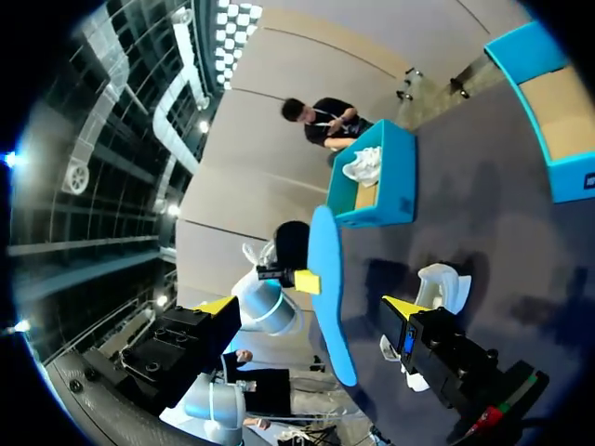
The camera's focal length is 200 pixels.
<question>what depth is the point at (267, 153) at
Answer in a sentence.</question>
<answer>The z-distance from the camera to the point at (267, 153) is 1.81 meters.</answer>
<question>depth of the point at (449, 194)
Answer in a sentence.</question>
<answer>Looking through the camera, the point at (449, 194) is about 0.40 meters away.</answer>
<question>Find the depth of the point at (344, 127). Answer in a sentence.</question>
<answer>From the lens, the point at (344, 127) is about 1.47 meters away.</answer>
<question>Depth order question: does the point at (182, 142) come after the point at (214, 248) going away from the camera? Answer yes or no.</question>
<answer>Yes.</answer>
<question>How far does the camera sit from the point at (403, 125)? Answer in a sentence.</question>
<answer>The picture puts the point at (403, 125) at a depth of 1.77 meters.</answer>
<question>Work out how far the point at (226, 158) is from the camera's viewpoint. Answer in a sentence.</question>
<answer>The estimated depth of the point at (226, 158) from the camera is 1.72 meters.</answer>
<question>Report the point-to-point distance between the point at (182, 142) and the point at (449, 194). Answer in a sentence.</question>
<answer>The actual distance between the point at (182, 142) and the point at (449, 194) is close to 6.24 meters.</answer>
